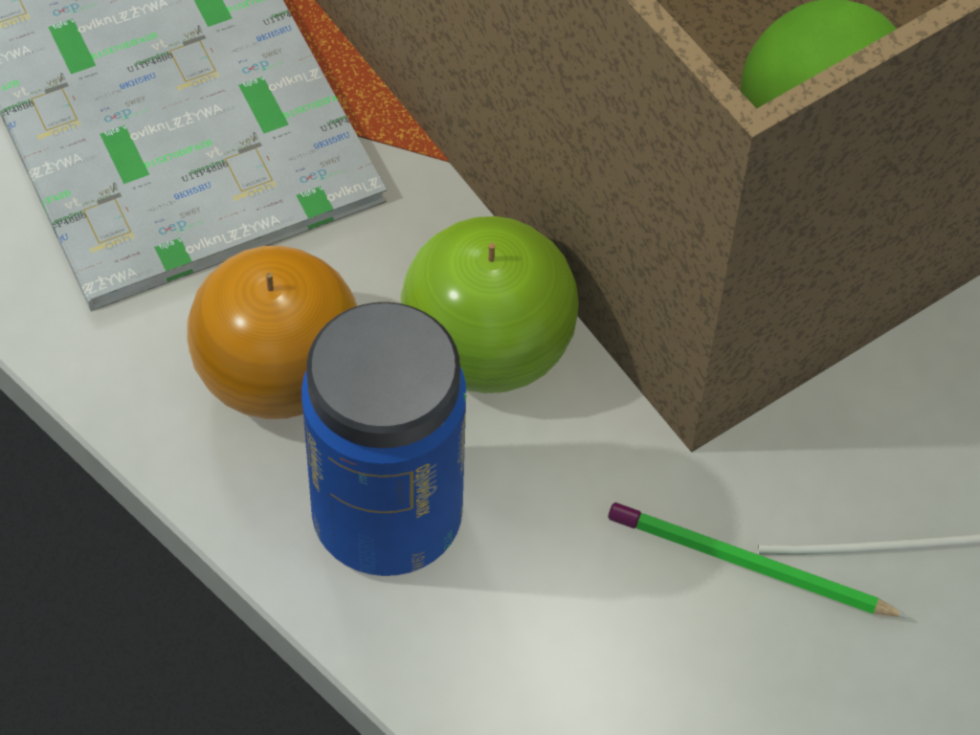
In terms of distance to the camera, between pixel (299,173) and the jar located at (385,437) the larger belongs to pixel (299,173).
The camera's distance to the pencil located at (750,561) comes out to 99.2cm.
Pixel (75,439) appears at a camera distance of 102.6cm.
Of the two, pixel (541,58) and pixel (738,8), the one nearest the camera is pixel (541,58).
In the real scene, the jar located at (385,437) and the pencil located at (750,561) are separated by 18.0cm, point to point.
Pixel (523,18) lies at roughly 95.1cm from the camera.
Pixel (612,276) is at a depth of 100.4cm.
